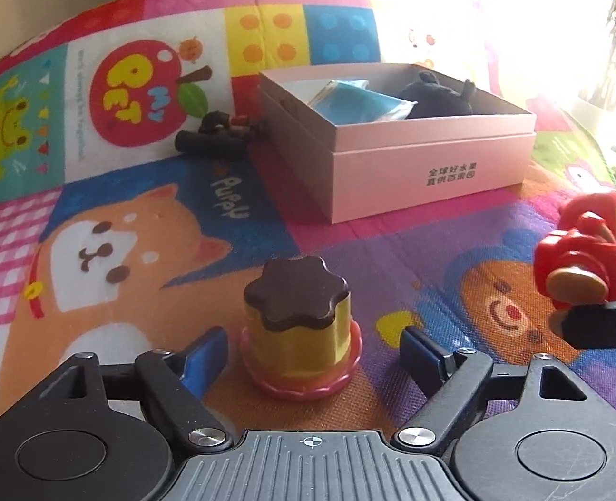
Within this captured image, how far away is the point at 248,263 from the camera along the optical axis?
21.0cm

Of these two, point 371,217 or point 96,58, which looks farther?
point 96,58

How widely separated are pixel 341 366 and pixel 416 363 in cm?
3.1

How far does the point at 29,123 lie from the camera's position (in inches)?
11.65

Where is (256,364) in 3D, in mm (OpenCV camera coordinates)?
(-22, 47, 141)

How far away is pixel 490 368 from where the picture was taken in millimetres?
90

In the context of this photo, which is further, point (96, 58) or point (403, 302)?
point (96, 58)

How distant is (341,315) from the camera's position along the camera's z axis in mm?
130

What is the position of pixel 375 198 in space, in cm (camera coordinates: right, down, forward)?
(4.5, -3.5, 23.5)

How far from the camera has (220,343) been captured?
0.13m

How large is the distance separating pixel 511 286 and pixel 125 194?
305mm

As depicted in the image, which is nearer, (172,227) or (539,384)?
(539,384)

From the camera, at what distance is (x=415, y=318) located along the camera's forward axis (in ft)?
0.56

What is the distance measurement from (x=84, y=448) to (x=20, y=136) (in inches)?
16.29

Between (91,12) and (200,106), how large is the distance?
232mm

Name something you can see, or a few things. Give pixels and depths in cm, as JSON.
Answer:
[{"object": "blue packet", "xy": [357, 102], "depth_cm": 24.0}, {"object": "open pink box", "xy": [429, 161], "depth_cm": 23.1}, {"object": "yellow pudding toy", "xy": [298, 332], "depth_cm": 12.4}, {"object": "doll", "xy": [585, 256], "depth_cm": 10.6}]

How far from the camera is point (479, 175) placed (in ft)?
0.84

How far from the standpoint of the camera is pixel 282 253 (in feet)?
0.71
